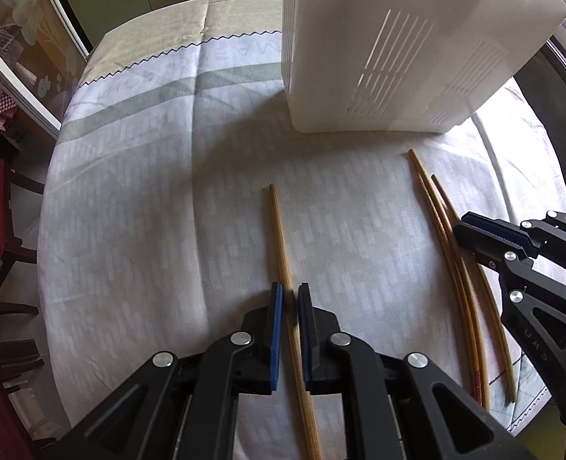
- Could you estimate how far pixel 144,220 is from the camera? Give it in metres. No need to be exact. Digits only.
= 0.13
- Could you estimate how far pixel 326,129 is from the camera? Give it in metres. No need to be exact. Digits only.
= 0.15
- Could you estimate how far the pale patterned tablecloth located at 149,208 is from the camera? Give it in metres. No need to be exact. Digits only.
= 0.14
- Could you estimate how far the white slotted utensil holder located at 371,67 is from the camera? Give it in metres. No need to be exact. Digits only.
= 0.09
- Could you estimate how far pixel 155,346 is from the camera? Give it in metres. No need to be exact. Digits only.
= 0.12
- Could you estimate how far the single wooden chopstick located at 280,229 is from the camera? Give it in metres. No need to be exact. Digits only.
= 0.14
